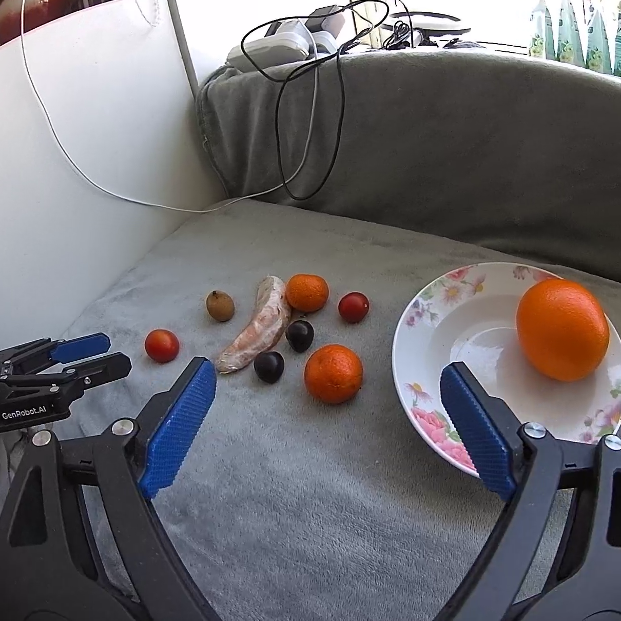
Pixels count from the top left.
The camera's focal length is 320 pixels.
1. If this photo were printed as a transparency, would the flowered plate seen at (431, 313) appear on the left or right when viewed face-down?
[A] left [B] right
[A]
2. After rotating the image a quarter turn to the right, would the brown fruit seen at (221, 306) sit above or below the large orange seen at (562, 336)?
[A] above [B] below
[A]
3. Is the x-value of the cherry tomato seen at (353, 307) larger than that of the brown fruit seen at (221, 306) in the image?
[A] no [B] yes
[B]
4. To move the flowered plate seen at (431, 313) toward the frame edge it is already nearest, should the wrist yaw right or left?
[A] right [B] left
[B]
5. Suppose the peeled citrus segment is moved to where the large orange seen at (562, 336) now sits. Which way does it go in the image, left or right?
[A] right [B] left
[A]
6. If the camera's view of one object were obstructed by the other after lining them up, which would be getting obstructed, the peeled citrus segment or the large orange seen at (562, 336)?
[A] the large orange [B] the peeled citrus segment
[B]
